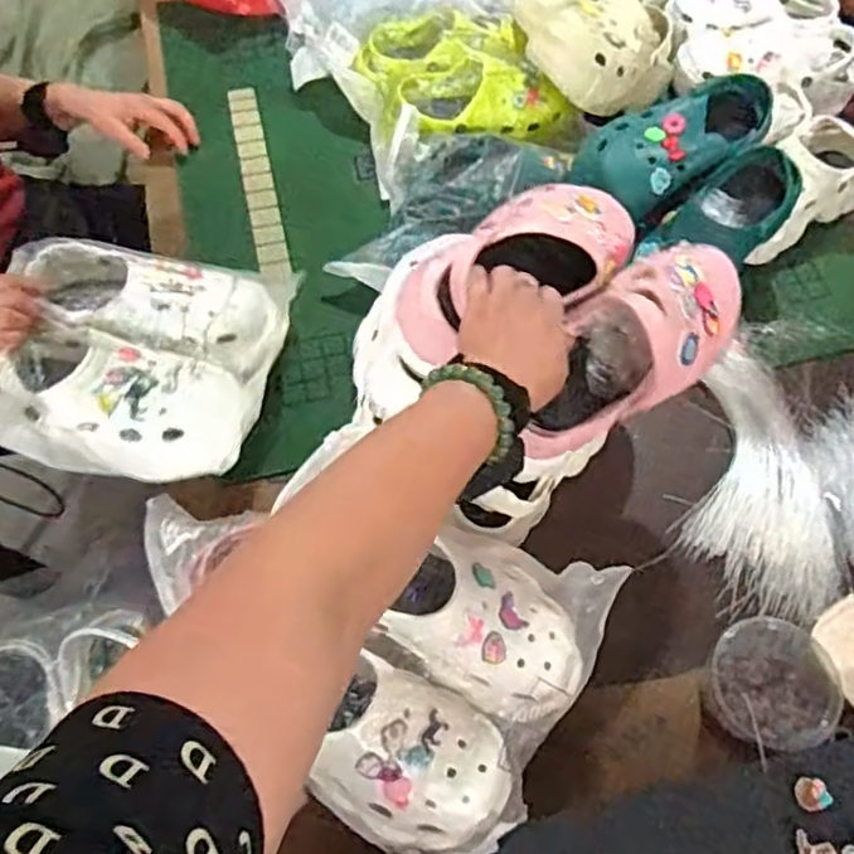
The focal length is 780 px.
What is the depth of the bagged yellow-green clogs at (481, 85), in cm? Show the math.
Opposite edges: (352, 64), (582, 134)
Physical size ≈ 31.9 cm
Size in the image = sqrt((582 - 352)^2 + (134 - 64)^2) = 240 px
Depth = focal length * physical size / size in the image = 780 * 31.9 / 240 = 103.7 cm
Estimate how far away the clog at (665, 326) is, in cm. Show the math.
Opposite edges: (523, 435), (740, 304)
Physical size ≈ 20.7 cm
Size in the image = sqrt((740 - 523)^2 + (435 - 304)^2) = 253 px
Depth = focal length * physical size / size in the image = 780 * 20.7 / 253 = 63.8 cm
